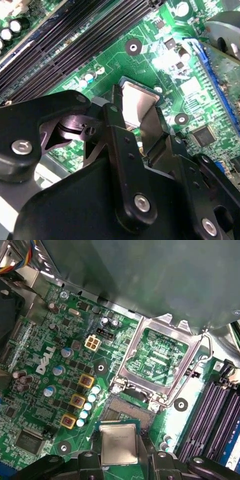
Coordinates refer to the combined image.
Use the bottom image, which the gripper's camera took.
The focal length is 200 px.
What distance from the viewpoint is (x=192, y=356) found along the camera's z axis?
0.488ft

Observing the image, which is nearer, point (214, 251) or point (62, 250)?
point (214, 251)

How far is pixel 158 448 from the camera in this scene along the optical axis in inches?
6.67

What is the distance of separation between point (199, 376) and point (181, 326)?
1.79 inches

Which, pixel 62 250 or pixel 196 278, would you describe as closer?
pixel 196 278

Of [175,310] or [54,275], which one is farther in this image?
[54,275]

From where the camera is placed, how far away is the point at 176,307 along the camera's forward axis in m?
0.134

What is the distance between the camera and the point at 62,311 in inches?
6.76

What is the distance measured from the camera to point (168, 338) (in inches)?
6.85

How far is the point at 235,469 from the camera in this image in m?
0.145

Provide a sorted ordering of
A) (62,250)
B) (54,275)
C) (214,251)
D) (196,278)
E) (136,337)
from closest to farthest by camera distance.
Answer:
(214,251) < (196,278) < (62,250) < (136,337) < (54,275)

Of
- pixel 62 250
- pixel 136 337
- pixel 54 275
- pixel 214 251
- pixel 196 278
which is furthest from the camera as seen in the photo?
pixel 54 275

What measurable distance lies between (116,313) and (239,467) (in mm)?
149

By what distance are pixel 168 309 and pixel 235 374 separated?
7.5 cm

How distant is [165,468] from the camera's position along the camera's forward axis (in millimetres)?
100

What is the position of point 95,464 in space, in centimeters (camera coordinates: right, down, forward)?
(-1.2, 5.3, 9.7)

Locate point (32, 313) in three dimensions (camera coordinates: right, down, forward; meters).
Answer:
(-0.067, -0.036, 0.147)

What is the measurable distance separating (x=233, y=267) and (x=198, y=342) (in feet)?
0.246

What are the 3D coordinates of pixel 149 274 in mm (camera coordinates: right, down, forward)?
(16, -47, 110)

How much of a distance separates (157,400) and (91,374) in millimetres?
60

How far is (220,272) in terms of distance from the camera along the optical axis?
8.4cm

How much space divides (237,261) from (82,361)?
0.128 metres

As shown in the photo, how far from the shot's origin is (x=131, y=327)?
173 mm
